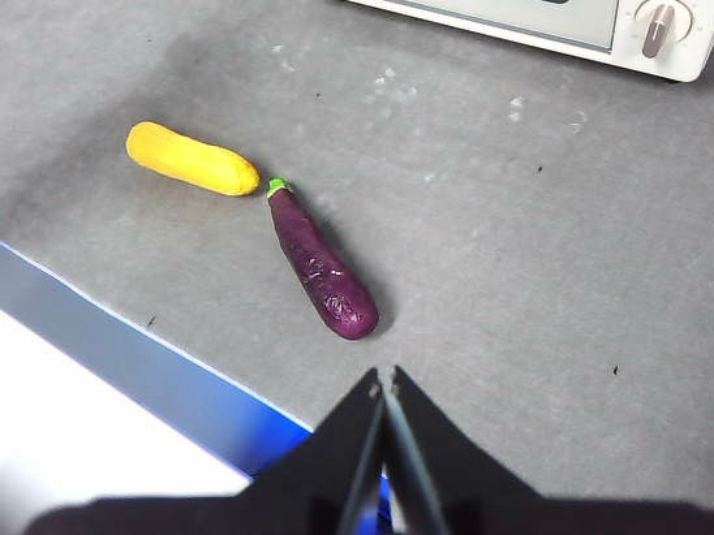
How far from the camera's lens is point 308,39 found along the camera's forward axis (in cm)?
56.6

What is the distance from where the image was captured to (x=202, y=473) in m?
0.415

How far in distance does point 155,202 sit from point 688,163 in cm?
43.1

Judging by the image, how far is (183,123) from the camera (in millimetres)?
558

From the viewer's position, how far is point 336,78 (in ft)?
1.763

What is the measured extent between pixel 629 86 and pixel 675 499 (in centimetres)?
30.7

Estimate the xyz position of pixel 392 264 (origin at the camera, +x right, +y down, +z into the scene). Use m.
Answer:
(0.027, -0.002, 0.444)

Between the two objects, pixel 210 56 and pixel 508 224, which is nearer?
pixel 508 224

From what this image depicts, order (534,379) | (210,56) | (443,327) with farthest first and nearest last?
(210,56) > (443,327) > (534,379)

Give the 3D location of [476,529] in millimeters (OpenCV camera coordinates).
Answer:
(12, 27, 60)

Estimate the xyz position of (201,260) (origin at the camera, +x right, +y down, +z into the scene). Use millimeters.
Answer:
(-127, -5, 488)

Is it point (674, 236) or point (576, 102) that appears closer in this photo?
point (674, 236)

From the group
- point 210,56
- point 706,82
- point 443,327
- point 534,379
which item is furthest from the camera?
point 210,56

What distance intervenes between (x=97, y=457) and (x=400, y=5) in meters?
0.437

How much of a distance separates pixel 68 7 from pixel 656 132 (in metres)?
0.627

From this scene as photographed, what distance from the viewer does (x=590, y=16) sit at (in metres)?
0.415

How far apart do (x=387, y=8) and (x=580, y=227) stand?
0.263m

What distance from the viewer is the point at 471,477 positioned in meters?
0.083

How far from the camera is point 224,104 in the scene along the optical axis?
0.556 m

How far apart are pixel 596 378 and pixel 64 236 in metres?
0.453

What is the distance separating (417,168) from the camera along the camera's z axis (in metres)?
0.475

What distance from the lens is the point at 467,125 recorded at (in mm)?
481

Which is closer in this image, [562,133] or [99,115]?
[562,133]
